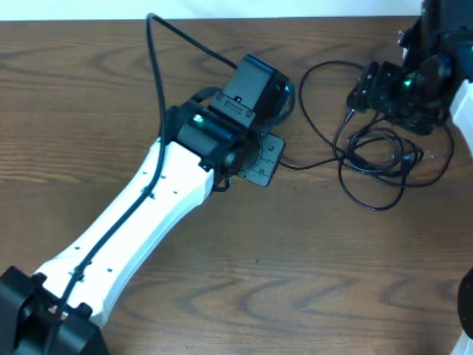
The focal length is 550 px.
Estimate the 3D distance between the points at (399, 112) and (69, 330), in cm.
52.8
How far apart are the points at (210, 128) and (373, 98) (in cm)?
31.2
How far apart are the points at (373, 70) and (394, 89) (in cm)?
4.6
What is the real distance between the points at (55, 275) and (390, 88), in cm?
51.9
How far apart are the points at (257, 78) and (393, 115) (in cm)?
26.5
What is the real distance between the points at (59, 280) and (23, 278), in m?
0.028
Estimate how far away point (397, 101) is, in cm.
71.6
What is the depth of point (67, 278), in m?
0.442
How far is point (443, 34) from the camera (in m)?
0.615
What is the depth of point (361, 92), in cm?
74.7
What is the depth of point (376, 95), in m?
0.728
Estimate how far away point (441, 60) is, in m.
0.572
